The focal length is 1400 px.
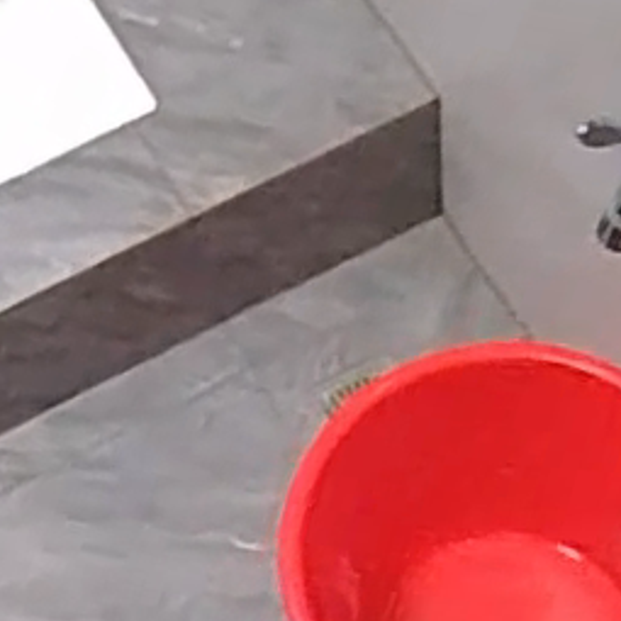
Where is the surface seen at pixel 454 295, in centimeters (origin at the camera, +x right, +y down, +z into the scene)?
(14.1, -1.4, 138.2)

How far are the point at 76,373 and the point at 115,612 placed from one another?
0.236 m

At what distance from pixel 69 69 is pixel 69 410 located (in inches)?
13.49

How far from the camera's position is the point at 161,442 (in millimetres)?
1334

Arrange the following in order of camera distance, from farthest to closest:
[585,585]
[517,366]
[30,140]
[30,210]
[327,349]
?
[30,140], [327,349], [30,210], [585,585], [517,366]

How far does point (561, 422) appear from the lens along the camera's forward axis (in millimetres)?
1028

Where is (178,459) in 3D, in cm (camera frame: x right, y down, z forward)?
(-12.4, 14.0, 131.9)

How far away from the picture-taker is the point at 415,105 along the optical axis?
1.239 m

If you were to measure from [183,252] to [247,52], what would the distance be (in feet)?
0.622

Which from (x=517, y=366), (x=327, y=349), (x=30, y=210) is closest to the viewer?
(x=517, y=366)

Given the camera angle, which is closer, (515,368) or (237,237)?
(515,368)

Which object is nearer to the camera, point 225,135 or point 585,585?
point 585,585

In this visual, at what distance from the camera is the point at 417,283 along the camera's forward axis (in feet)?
4.575

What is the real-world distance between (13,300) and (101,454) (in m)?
0.209

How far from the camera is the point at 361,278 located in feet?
4.611

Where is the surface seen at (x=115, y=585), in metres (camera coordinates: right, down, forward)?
(-0.175, 0.247, 1.249)

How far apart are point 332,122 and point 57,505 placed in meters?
0.427

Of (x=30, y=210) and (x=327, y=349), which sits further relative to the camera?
(x=327, y=349)

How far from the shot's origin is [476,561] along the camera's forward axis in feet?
3.684

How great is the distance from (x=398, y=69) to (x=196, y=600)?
0.498 meters

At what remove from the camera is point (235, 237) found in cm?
130.2

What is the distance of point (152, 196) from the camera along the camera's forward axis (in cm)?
122.7

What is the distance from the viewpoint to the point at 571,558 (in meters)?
1.104
